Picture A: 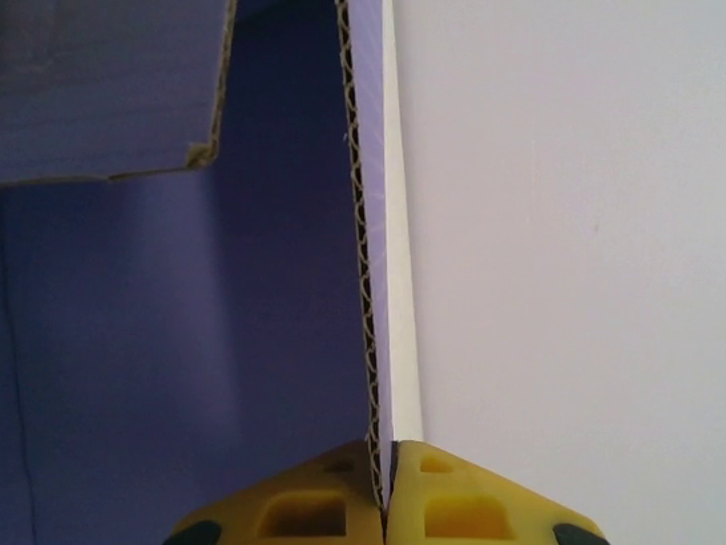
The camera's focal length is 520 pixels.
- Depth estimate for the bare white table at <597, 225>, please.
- Around 448 mm
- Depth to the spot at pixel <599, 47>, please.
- Around 406 mm
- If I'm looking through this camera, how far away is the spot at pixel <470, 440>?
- Around 567 mm
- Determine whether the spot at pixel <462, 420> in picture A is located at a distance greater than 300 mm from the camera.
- Yes
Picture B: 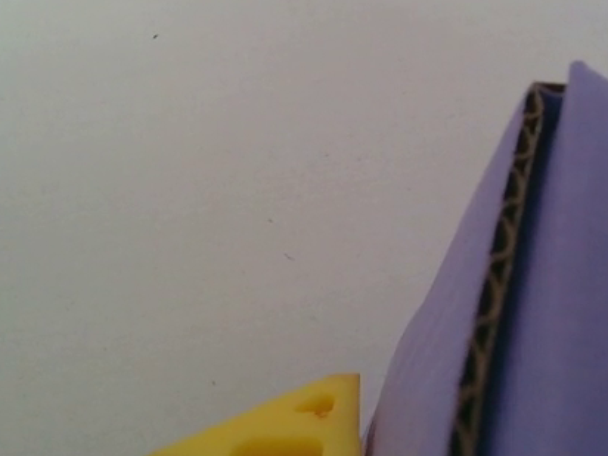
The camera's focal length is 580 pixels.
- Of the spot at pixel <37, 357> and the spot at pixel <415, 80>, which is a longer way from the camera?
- The spot at pixel <415, 80>
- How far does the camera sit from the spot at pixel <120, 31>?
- Around 144 mm
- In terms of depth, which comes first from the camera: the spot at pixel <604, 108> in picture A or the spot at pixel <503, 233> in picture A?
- The spot at pixel <604, 108> in picture A
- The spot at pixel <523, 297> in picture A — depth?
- Around 493 mm
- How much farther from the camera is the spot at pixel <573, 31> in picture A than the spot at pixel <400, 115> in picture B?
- 266 mm
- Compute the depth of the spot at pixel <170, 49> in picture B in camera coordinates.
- Around 144 mm
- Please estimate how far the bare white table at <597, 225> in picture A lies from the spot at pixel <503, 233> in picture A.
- Around 83 mm
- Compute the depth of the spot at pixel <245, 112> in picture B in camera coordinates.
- Around 141 mm
